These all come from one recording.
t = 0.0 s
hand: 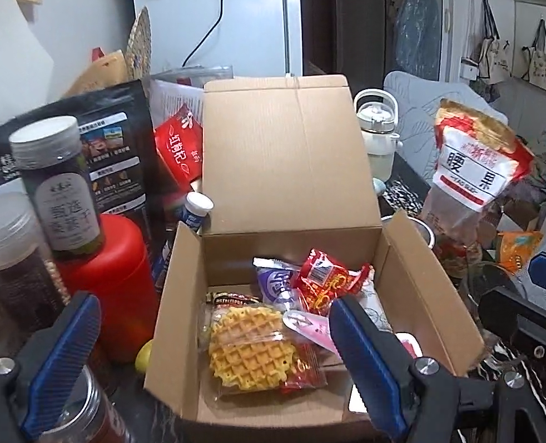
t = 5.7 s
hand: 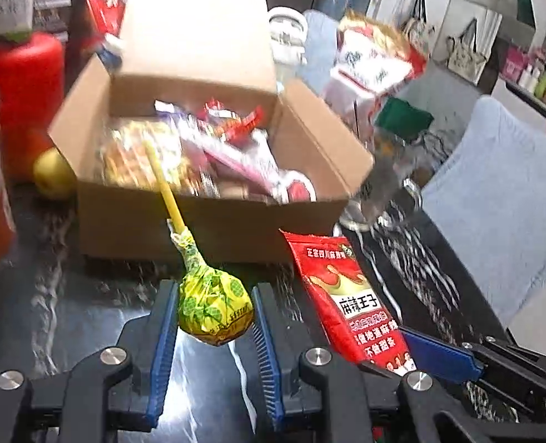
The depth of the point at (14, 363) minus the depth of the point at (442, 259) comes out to -26 cm.
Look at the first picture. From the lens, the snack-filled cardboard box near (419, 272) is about 35 cm away.
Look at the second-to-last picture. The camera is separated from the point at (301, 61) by 101 cm.
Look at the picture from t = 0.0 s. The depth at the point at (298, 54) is 99 cm.
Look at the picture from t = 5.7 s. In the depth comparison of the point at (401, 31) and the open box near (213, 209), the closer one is the open box near (213, 209).
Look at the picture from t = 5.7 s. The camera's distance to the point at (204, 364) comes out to 24 cm.
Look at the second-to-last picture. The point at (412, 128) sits 85 cm from the camera.
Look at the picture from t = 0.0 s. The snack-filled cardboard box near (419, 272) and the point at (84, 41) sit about 85 cm from each other.
